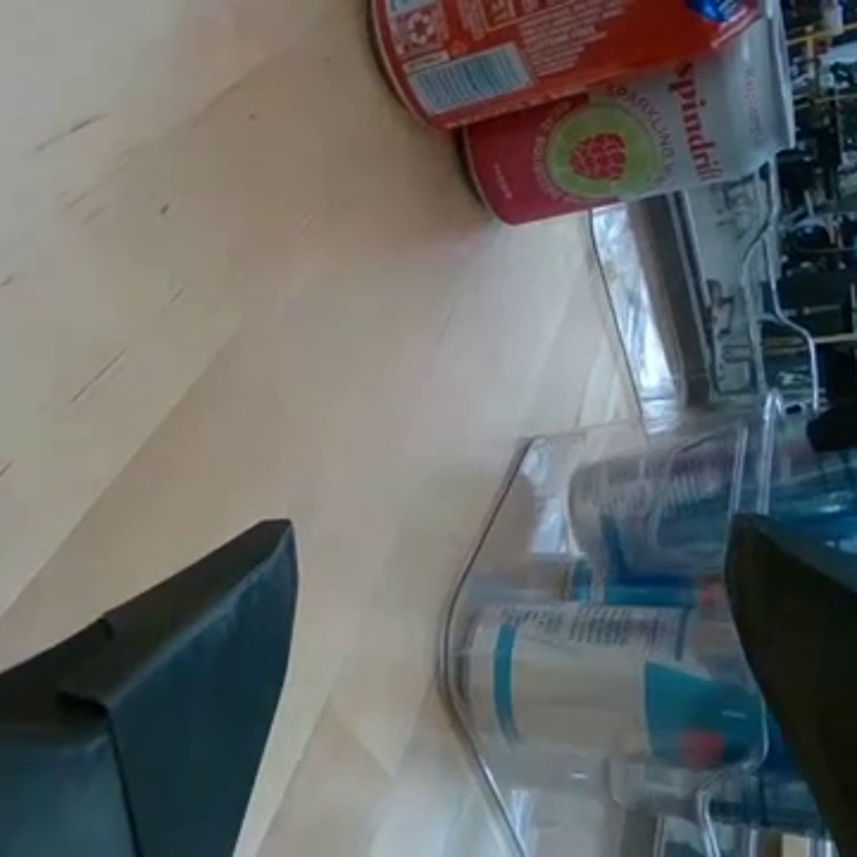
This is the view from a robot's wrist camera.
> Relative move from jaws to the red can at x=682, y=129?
8.0 cm right, 5.7 cm up and 20.2 cm forward
